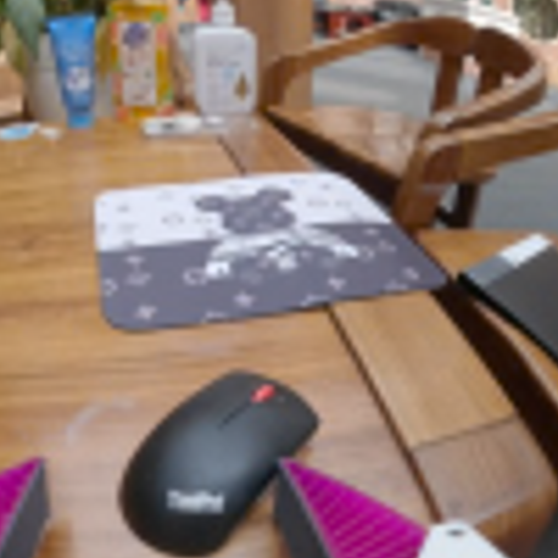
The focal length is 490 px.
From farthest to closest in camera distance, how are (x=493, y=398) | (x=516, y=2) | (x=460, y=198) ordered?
1. (x=516, y=2)
2. (x=460, y=198)
3. (x=493, y=398)

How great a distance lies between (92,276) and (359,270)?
0.635ft

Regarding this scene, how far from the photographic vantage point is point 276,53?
1689 mm

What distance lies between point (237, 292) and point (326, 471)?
0.14 meters

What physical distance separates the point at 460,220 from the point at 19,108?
5.090 feet

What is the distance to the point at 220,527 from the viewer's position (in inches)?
6.75

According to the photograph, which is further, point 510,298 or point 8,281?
point 510,298

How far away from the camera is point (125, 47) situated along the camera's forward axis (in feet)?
1.89

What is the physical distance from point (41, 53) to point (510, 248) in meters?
0.95

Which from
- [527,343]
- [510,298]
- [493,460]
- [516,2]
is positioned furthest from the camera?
[516,2]

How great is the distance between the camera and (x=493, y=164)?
783 millimetres

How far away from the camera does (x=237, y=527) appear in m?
0.19

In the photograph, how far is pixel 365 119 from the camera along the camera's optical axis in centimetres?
134.6

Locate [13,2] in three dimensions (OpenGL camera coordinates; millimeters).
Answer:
(-458, 529, -705)

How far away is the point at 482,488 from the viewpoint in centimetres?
21.2

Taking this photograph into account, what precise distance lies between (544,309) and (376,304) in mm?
430

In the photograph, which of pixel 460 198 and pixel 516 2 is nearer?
pixel 460 198

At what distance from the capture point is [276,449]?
0.643ft

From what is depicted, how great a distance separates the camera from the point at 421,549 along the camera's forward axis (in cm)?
10.2

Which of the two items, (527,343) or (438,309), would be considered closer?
(438,309)

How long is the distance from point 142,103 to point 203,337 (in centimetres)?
45.7

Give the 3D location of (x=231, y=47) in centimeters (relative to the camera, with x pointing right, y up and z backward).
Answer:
(-5.1, 31.9, -62.1)

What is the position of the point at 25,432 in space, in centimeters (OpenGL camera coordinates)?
(-12.2, -7.7, -20.9)
